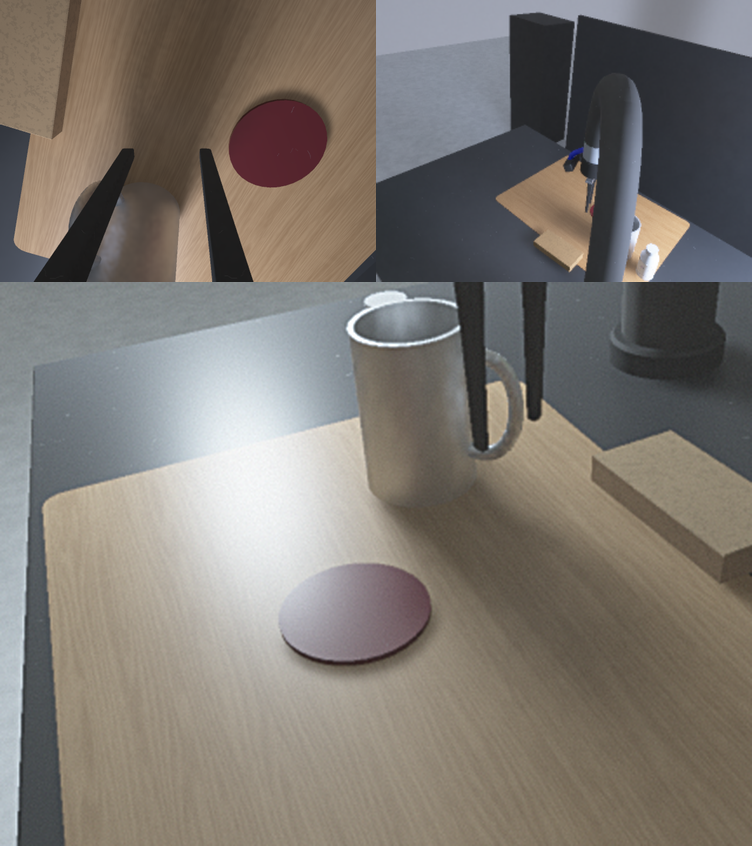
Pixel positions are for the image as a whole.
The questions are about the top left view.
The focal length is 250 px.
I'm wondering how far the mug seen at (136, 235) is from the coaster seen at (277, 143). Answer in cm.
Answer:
Around 14.3 centimetres.
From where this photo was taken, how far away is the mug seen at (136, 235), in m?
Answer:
The depth is 0.187 metres.
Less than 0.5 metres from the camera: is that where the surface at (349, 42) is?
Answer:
yes
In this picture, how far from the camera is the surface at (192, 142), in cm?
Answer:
It's about 23.1 centimetres away.
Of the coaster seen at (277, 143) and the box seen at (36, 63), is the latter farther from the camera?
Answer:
no
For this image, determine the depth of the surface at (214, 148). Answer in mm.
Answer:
The depth is 233 millimetres.
